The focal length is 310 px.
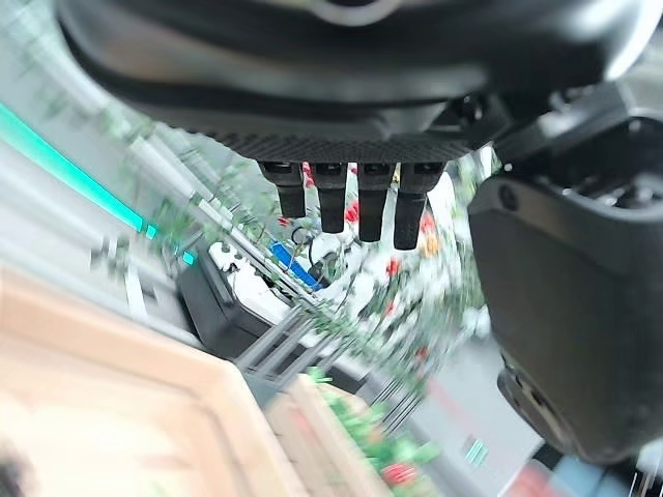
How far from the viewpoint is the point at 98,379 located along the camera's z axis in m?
0.398

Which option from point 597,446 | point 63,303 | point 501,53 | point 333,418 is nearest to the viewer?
point 501,53

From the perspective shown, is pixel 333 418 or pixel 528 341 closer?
pixel 528 341

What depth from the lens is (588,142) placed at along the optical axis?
61mm

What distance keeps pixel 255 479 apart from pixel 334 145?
0.498 metres

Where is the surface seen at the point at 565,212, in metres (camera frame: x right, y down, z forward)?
(0.042, -0.009, 0.061)

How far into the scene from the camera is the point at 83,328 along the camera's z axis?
363 mm

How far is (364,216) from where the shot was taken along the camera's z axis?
156mm

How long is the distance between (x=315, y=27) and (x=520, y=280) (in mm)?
68

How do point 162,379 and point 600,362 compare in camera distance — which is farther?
point 162,379

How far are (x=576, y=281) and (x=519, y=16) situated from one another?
49 mm

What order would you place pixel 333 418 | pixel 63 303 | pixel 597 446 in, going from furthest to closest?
pixel 333 418
pixel 63 303
pixel 597 446

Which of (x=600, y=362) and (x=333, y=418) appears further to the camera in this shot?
(x=333, y=418)

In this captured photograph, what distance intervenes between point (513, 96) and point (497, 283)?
46mm

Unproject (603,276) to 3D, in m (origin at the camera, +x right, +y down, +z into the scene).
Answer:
(0.049, 0.004, 0.060)

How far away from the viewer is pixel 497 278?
0.083m

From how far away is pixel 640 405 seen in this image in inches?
2.63

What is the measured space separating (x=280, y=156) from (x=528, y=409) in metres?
0.101

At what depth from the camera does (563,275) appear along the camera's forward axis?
0.066m

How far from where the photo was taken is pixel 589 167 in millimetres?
62

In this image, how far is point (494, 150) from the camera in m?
0.070

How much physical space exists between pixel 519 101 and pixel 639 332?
0.163ft

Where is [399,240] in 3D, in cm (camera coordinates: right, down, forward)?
(2.7, -0.9, 16.0)
